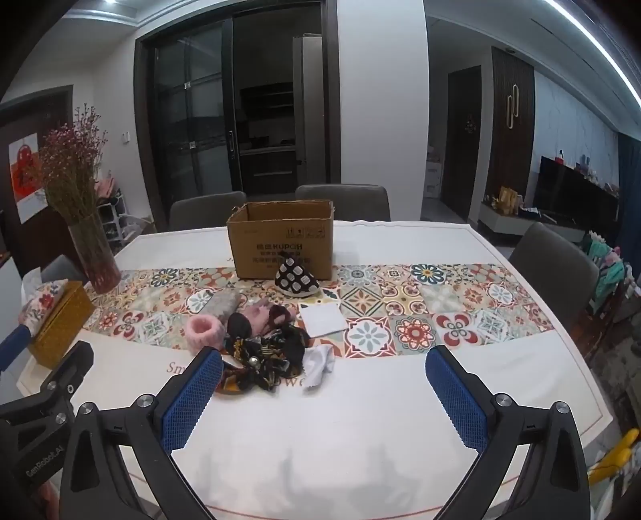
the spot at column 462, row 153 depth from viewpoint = 2.645 meters.
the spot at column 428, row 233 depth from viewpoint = 0.785 meters.
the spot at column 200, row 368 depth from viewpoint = 0.085 meters.
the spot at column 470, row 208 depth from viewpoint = 2.625 meters.
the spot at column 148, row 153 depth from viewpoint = 1.407 meters.
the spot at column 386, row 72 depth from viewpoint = 1.122 meters.
